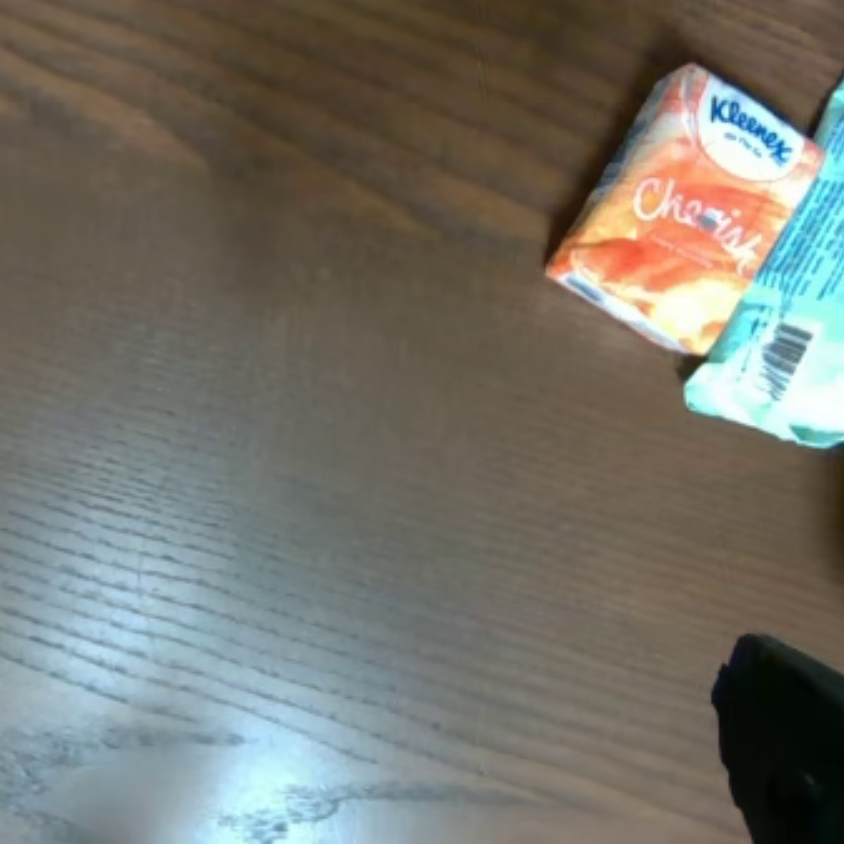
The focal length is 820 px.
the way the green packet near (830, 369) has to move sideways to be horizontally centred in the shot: left.
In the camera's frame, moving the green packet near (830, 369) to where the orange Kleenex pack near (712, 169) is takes 4.1 cm to the left, 5.9 cm up and 0.9 cm back.
